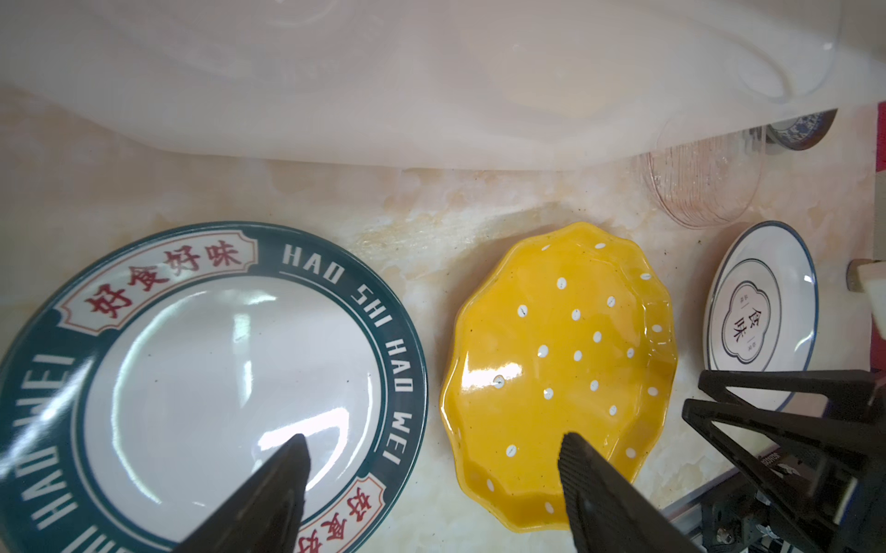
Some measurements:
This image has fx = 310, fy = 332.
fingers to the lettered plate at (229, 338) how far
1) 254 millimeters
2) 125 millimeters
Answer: 2) 125 millimeters
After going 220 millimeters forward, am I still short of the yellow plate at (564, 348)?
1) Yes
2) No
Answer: 2) No
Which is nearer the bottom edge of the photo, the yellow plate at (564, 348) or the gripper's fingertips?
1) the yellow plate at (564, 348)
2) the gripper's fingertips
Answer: 2) the gripper's fingertips
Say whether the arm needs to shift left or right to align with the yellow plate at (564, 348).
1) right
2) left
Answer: 1) right
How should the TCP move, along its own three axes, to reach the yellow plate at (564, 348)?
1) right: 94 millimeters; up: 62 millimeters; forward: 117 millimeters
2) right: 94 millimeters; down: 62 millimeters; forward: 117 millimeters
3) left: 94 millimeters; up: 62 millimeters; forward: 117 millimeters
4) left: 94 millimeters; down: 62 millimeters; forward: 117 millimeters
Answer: 2) right: 94 millimeters; down: 62 millimeters; forward: 117 millimeters
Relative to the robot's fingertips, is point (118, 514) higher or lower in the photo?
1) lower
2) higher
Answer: 1) lower
